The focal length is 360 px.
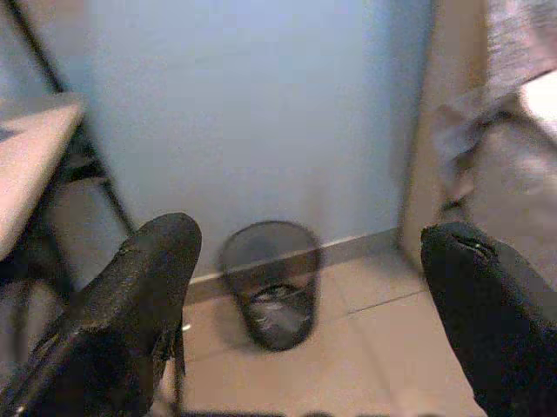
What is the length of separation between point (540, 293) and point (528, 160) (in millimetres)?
673

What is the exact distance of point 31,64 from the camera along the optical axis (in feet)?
1.98

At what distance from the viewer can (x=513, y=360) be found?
0.07 metres

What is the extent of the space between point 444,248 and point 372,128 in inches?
31.86

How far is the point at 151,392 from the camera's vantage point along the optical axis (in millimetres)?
73

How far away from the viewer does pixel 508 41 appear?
60.4 centimetres

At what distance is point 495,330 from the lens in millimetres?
70

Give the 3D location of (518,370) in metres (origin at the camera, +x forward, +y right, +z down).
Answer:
(0.065, 0.043, 0.029)

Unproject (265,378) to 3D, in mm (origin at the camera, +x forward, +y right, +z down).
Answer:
(874, -38, 406)

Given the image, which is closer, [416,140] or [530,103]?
[530,103]

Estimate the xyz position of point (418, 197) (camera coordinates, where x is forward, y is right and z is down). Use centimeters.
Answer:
(93.5, 35.8, -3.8)

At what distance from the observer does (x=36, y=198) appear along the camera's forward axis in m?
0.42

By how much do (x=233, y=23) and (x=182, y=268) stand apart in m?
0.68

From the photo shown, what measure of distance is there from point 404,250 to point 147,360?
1.09m

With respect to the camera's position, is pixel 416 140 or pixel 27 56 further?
pixel 416 140

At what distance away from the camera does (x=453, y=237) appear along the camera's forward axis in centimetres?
8.8

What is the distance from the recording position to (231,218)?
0.90 meters

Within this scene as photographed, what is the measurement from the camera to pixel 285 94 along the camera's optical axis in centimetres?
76.3

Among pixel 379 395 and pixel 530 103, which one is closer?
pixel 530 103

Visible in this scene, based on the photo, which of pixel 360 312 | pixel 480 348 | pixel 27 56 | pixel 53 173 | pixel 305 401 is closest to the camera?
pixel 480 348

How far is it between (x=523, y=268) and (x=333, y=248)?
0.96 meters

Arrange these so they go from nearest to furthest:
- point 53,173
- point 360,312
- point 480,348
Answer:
1. point 480,348
2. point 53,173
3. point 360,312

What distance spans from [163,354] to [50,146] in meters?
0.52
